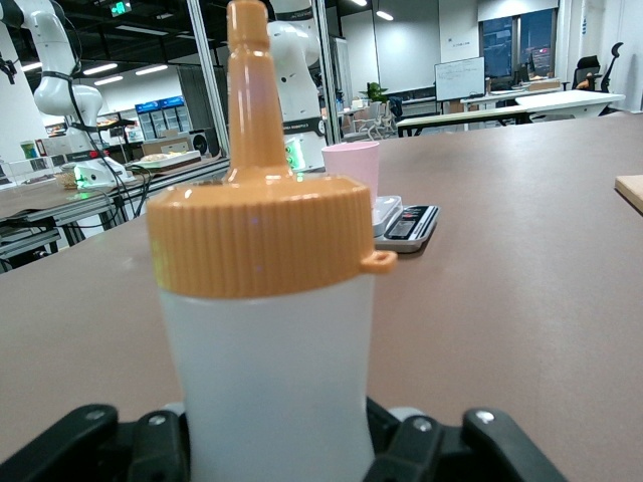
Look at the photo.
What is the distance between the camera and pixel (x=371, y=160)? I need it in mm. Maybe 490 mm.
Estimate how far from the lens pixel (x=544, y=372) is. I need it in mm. About 243 mm from the camera.
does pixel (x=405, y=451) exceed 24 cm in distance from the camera Nope
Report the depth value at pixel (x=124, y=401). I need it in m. It's 0.275 m away.
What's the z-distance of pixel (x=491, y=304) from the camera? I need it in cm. The depth is 32.7 cm.
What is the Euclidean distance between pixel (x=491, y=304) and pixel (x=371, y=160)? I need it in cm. About 24.1 cm.
